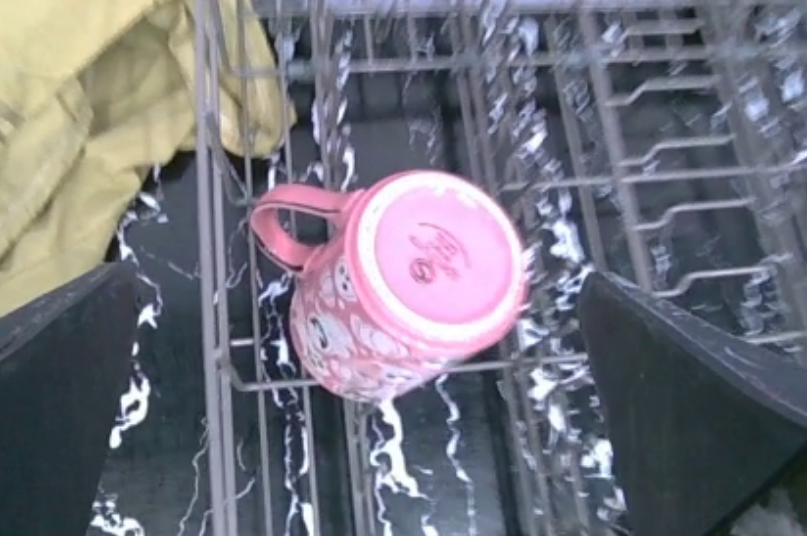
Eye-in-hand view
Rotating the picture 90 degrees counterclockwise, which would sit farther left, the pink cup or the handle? The handle
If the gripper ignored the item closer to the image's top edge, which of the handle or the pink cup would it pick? The pink cup
